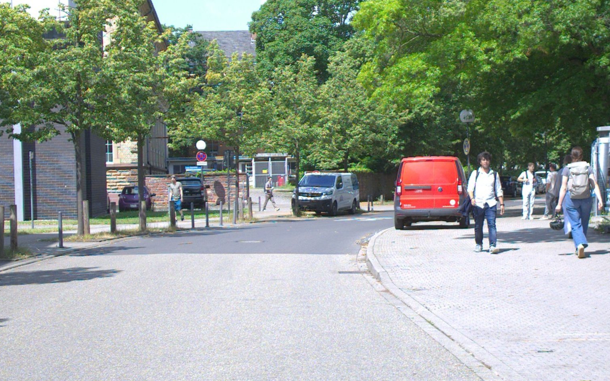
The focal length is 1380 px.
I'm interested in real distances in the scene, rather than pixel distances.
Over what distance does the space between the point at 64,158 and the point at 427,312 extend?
39718 millimetres

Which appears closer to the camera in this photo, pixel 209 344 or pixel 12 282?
pixel 209 344

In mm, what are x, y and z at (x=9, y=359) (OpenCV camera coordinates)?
(-2480, 1413, 11515)

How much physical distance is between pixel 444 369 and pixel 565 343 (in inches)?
71.9

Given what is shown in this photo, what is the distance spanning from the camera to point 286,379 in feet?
33.7

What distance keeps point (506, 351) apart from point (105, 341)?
3636 millimetres

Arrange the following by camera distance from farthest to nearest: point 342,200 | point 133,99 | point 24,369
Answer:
point 342,200, point 133,99, point 24,369

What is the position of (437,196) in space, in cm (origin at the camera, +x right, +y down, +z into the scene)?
(321, 13, 3347)

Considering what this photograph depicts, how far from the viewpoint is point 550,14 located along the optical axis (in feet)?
126

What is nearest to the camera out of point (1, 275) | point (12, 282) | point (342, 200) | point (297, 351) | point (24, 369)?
point (24, 369)

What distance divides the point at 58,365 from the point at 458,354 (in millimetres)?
3361

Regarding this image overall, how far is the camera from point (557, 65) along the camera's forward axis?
4834 cm

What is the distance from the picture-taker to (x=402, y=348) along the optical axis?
12100 mm

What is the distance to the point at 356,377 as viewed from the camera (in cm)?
1037

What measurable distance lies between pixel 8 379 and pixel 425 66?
34339mm

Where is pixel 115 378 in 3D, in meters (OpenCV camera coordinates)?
(-1.43, 1.40, 10.31)

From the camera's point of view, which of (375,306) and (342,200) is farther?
(342,200)

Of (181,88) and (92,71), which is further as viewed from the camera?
(181,88)

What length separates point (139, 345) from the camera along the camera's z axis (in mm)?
12252

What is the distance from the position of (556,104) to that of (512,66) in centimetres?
252

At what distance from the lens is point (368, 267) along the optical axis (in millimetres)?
22619

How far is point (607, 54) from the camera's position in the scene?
136ft

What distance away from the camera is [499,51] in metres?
45.4
